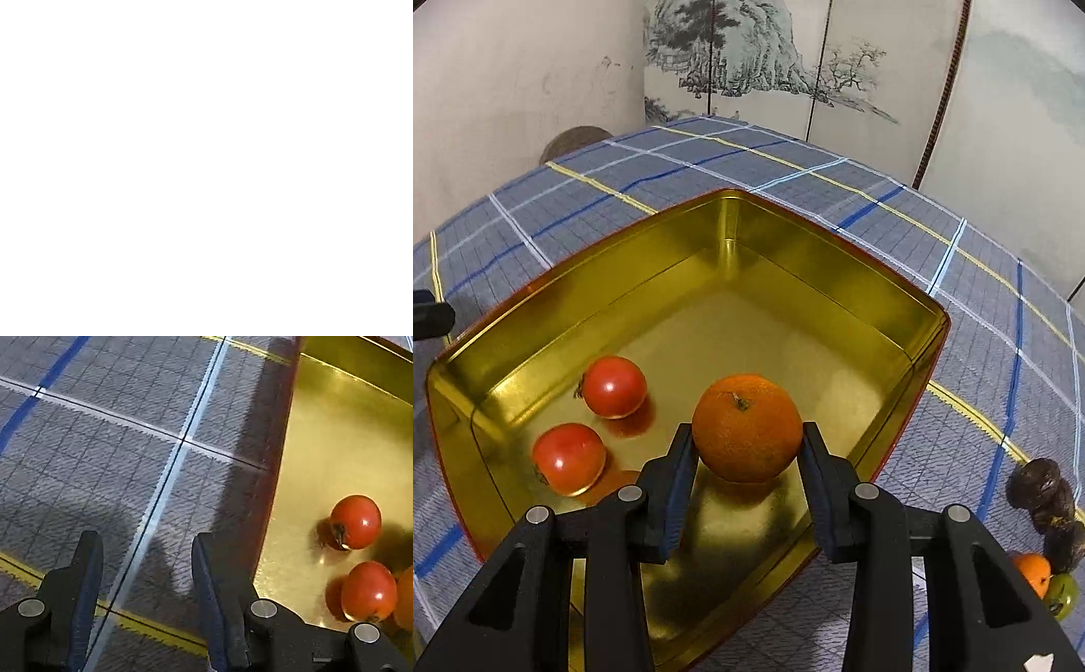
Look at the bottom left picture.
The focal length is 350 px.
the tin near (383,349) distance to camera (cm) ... 24
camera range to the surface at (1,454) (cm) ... 18
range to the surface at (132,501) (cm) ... 19
